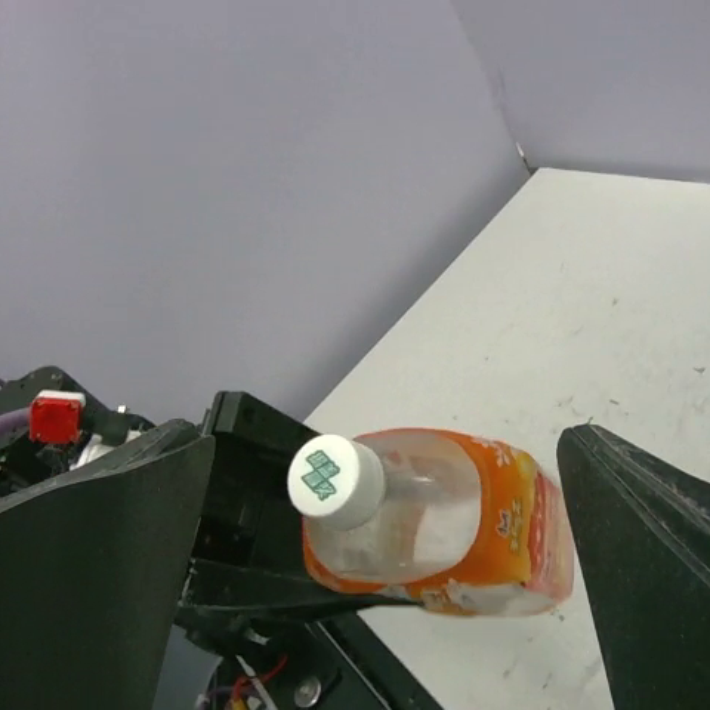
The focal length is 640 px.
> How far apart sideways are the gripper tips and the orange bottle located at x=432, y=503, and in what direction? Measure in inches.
right by 0.7 inches
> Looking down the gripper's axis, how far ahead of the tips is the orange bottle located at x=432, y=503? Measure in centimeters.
2.7 centimeters
